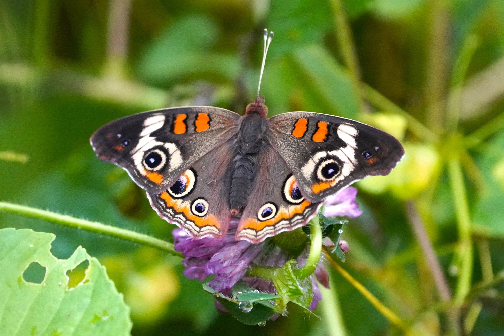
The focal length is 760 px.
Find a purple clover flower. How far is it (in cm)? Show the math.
Position in the image: (248, 253)
Endpoints: (184, 270), (361, 212)
Size in pixels = sqrt((361 - 184)**2 + (270 - 212)**2) = 186 px
Physical size ~ 3.0 cm
Distance = focal length * physical size / size in pixels = 760 * 3.0 / 186 = 12.3 cm
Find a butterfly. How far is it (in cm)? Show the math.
Position in the image: (242, 163)
Endpoints: (95, 153), (395, 163)
Size in pixels = sqrt((395 - 95)**2 + (163 - 153)**2) = 300 px
Physical size ~ 5.1 cm
Distance = focal length * physical size / size in pixels = 760 * 5.1 / 300 = 12.9 cm
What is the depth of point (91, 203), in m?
0.18
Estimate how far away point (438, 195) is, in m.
0.18
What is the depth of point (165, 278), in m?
0.18
